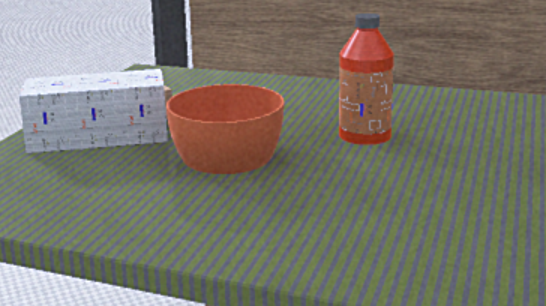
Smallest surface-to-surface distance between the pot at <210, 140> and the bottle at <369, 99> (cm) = 8.3
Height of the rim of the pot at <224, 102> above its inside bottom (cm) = 6.2
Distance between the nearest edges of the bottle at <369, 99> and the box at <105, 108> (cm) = 22.6
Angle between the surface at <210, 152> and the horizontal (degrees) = 76
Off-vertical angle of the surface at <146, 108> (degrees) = 0
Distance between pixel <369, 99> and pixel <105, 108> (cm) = 33.5
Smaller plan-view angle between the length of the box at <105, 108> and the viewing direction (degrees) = 80
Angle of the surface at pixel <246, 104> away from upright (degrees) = 8
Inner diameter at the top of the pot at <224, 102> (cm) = 13.9
